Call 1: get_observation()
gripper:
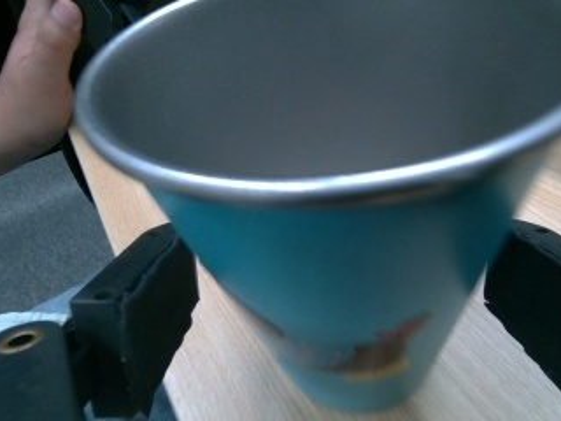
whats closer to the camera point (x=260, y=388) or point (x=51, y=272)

point (x=260, y=388)

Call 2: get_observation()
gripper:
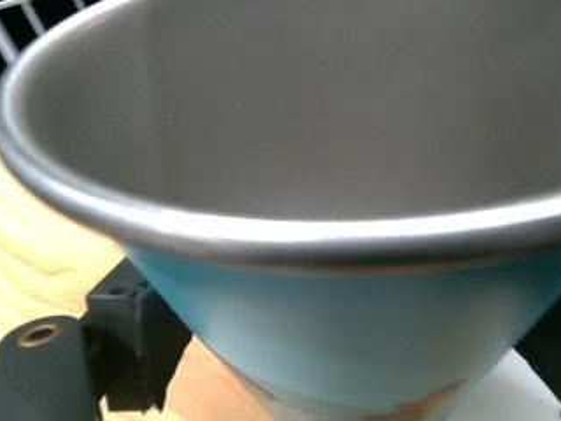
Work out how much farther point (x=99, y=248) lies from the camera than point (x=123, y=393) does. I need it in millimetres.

roughly 188mm

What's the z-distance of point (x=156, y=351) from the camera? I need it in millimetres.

roughly 75mm

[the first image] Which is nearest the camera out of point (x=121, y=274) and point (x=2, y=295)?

point (x=121, y=274)

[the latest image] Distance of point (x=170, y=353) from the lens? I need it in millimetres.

roughly 80mm

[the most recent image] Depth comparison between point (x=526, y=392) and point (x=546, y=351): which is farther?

point (x=526, y=392)

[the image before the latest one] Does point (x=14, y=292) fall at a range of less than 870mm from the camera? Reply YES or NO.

NO

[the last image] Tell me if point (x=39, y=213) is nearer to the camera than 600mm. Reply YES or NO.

YES

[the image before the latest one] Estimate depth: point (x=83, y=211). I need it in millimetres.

roughly 1317mm

